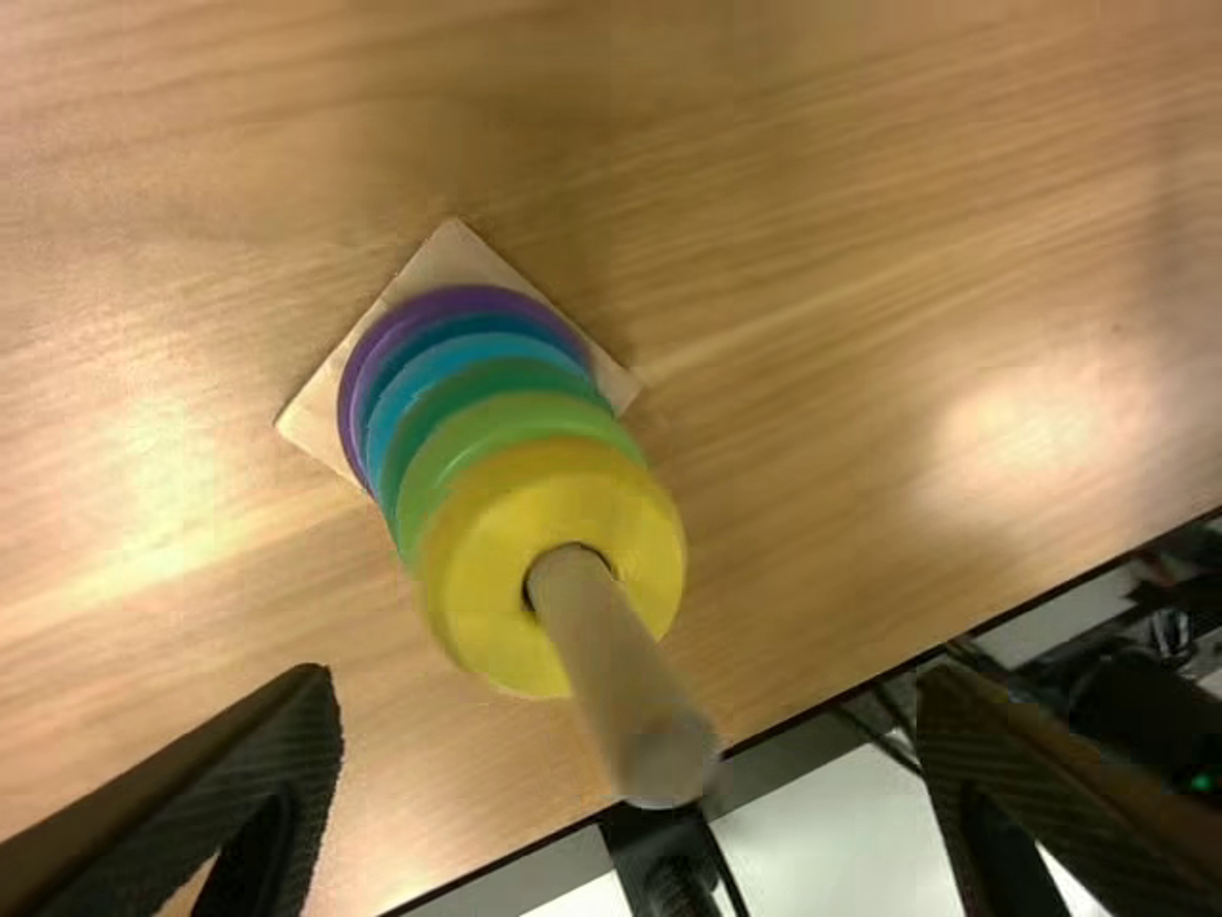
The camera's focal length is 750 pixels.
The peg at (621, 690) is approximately 1.4 centimeters in width.
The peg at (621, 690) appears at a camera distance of 9.7 centimeters.
